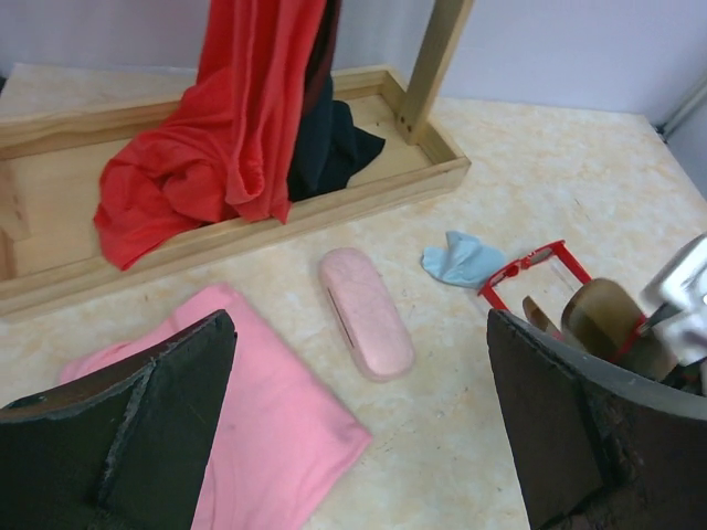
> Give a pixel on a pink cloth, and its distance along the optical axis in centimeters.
265,420, 39.3 centimeters
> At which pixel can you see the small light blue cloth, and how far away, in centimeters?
462,261, 54.1 centimeters
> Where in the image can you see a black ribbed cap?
I don't see a black ribbed cap.
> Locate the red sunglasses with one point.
571,261
